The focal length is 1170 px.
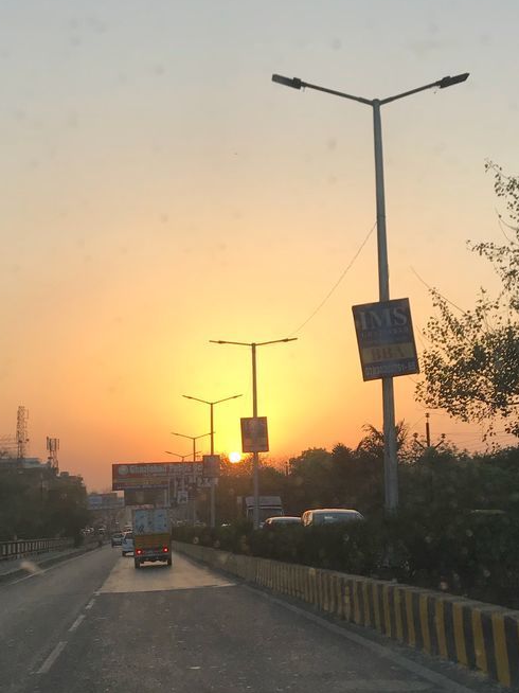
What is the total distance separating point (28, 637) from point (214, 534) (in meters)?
41.4

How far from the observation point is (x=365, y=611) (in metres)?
17.7

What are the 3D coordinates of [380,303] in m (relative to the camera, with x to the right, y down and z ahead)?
(2.27, -0.79, 21.74)

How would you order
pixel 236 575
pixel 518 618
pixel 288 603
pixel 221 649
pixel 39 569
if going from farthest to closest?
1. pixel 39 569
2. pixel 236 575
3. pixel 288 603
4. pixel 221 649
5. pixel 518 618

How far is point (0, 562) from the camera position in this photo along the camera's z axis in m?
65.2

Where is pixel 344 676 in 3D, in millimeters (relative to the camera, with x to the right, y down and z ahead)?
(872, 3375, 11805)

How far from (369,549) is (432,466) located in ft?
29.4

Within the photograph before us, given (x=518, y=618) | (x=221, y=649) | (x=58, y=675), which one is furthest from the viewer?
(x=221, y=649)

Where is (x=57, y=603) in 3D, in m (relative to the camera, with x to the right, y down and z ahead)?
(-4.46, 5.69, 25.83)

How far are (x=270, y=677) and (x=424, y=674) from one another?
156 cm

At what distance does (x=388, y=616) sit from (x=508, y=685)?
5.54 meters

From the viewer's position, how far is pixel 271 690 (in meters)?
10.9

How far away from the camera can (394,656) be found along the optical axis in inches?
528

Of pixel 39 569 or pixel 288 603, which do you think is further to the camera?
pixel 39 569

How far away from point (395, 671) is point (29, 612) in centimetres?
1255

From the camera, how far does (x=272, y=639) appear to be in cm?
1597

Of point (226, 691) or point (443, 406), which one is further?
point (443, 406)

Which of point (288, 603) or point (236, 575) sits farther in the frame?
point (236, 575)

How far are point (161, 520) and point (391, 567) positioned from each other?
44303mm

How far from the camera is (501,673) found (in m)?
10.9

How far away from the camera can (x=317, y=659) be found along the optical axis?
1338 cm

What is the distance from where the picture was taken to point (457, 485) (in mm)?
21273

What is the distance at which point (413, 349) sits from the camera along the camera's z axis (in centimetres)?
2146
